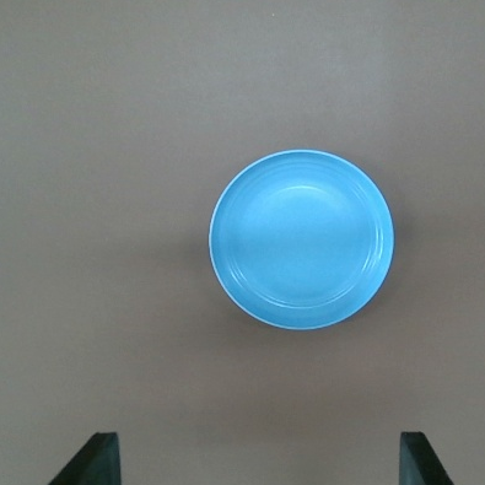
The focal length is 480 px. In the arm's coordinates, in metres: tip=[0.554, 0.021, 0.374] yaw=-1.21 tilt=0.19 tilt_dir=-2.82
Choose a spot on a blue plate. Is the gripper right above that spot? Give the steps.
Blue plate: pixel (301, 240)
Spot straight below the gripper: (283, 226)
Gap right in the picture ≈ 0.020 m
Gap up in the picture ≈ -0.016 m
Picture right, in the arm's axes = (cos(yaw), sin(yaw)) = (cos(-1.21), sin(-1.21)) = (0.353, -0.936)
Picture up, in the arm's axes = (-sin(yaw), cos(yaw)) = (0.936, 0.353)
Move = gap right × picture right + gap up × picture up = 0.020 × (0.353, -0.936) + (-0.016) × (0.936, 0.353) = (-0.008, -0.024) m
Target = tip + move = (0.554, 0.021) + (-0.008, -0.024) = (0.546, -0.003) m
Distance to move = √((-0.008)² + (-0.024)²) = 0.025 m
Lined up (within 0.02 m)? 0.025 ≥ 0.02, so no
